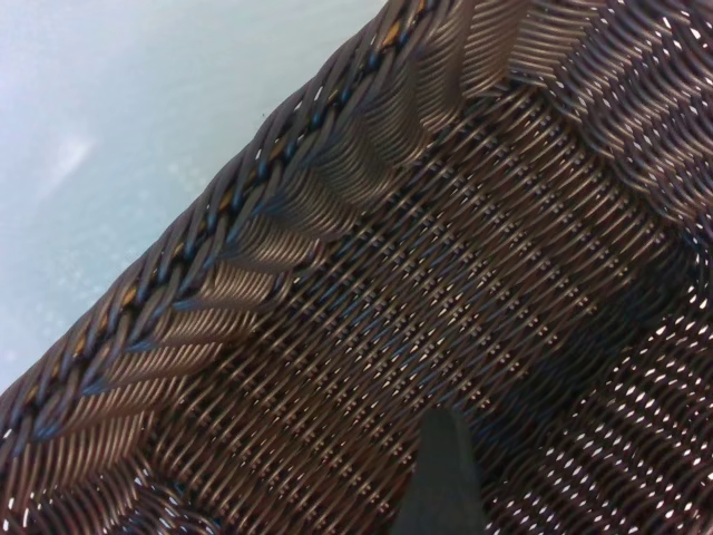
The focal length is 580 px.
The surface at (578,396) sits 269 mm from the camera.
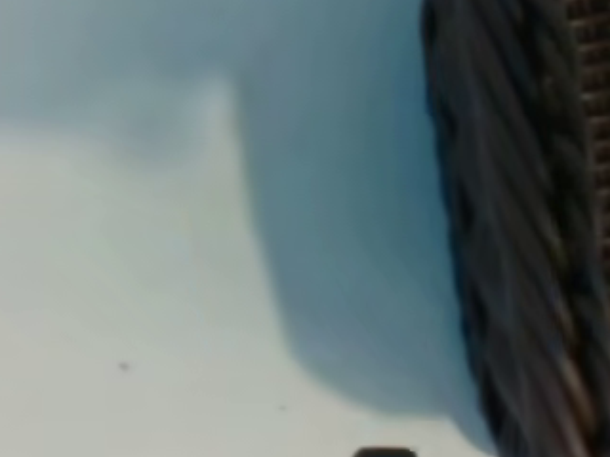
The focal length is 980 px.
The surface at (54,98) sits 211 mm from the camera.
